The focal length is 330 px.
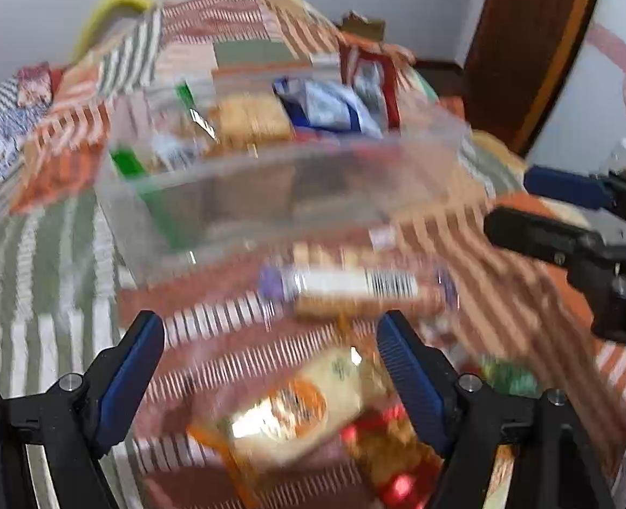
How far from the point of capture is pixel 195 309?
0.188 m

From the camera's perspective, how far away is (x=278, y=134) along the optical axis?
191mm

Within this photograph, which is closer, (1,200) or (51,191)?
(51,191)

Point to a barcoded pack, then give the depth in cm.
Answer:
[356, 286], 18.7 cm

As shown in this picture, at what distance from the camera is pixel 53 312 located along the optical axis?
16.7 centimetres

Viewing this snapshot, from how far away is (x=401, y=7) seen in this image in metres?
1.467

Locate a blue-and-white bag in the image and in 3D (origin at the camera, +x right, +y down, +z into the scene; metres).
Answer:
(325,107), at (0.011, -0.107, 0.227)

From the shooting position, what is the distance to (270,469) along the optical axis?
0.138m

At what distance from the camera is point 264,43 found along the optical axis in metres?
0.415

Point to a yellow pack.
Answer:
(298, 409)

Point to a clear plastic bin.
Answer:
(271, 165)

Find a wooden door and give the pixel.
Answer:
(535, 14)

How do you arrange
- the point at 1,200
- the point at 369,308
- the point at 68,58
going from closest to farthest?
the point at 369,308 → the point at 1,200 → the point at 68,58

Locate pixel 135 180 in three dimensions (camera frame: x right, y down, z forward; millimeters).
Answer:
(-88, -37, 146)

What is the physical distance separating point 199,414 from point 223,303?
0.226ft

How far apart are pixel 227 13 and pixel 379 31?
108.2 cm

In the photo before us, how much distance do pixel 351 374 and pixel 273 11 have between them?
582 millimetres

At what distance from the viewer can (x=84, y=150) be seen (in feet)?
0.905

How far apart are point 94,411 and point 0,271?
0.215 meters

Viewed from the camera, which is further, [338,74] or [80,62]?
[80,62]

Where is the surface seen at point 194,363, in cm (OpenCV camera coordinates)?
(-6.4, 6.1, 16.8)

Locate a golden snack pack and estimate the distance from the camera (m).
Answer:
(251, 120), 0.194 m

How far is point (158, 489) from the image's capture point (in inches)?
4.80
